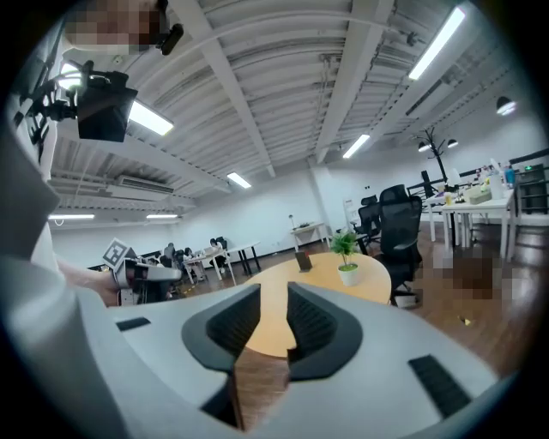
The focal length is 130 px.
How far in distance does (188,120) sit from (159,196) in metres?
2.403

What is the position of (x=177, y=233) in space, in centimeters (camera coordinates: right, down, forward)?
(-445.9, 71.8, 517.1)

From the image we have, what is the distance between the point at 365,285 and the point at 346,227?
416.1cm

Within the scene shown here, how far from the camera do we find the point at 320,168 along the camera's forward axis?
4.188 meters

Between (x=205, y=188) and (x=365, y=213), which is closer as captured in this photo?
(x=365, y=213)

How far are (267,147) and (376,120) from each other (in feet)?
10.691

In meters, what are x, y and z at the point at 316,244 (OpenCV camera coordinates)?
(1.434, 0.891, 4.147)

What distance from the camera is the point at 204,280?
3.675 m

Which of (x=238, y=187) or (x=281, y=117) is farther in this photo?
(x=238, y=187)

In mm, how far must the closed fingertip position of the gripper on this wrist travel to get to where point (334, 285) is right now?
691

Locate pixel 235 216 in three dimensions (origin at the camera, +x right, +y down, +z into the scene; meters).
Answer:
(-1.428, -0.065, 4.771)

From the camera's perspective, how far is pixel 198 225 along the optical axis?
16.376 feet

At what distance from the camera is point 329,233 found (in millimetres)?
4266

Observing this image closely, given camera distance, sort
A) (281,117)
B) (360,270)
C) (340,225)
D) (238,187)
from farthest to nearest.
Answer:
(238,187) → (340,225) → (281,117) → (360,270)

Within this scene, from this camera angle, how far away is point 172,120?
135.2cm

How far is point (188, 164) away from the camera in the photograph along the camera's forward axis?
255.8 cm

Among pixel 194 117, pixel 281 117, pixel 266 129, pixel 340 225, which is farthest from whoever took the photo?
pixel 340 225

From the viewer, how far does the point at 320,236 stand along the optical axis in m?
4.330

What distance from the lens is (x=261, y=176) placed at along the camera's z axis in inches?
181.43

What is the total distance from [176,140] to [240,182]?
5.870ft

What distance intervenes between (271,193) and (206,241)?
3.302 m

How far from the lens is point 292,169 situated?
4.462 metres

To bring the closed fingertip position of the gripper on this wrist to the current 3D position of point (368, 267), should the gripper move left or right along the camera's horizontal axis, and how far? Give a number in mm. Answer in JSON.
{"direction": "right", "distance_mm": 578}

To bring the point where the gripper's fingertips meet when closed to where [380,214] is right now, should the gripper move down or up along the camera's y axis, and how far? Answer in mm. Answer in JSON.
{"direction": "up", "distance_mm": 90}

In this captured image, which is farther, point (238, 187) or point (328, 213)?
point (238, 187)

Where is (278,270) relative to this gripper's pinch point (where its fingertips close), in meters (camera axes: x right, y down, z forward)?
(0.054, 0.422, 1.015)

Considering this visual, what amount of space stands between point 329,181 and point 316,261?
3.845 meters
